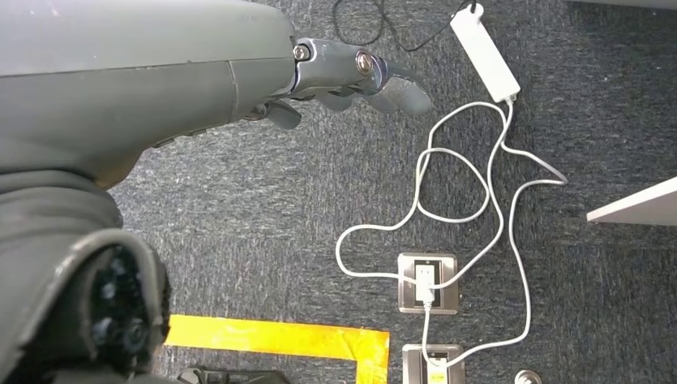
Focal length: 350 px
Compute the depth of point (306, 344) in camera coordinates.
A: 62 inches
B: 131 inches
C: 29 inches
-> C
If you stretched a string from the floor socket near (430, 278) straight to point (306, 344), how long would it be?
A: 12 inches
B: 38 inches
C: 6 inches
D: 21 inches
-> A
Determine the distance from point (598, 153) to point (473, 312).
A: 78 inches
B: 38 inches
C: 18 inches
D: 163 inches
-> C
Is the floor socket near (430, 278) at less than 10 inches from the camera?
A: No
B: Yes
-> A
